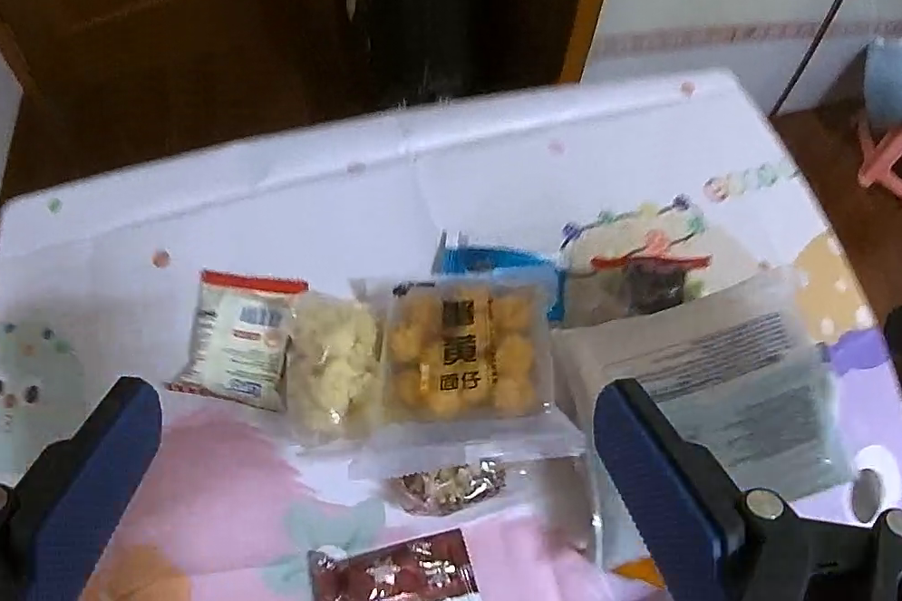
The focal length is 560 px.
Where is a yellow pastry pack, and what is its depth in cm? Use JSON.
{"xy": [464, 352], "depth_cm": 26.4}
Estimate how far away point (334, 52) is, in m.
1.397
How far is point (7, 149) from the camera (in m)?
1.229
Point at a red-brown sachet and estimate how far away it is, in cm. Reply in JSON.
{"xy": [396, 587], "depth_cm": 24.3}
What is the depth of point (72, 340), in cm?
33.5
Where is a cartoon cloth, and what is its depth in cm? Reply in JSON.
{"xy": [211, 533], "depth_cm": 27.2}
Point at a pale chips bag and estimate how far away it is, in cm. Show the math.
Position in the image: (334, 365)
Opposite edges: (333, 441), (335, 297)
Size in pixels = √((335 - 333)² + (441 - 297)²) = 144 px
Physical size ≈ 7.6 cm
Distance from the camera = focal length × physical size / size in pixels = 560 × 7.6 / 144 = 29.6 cm
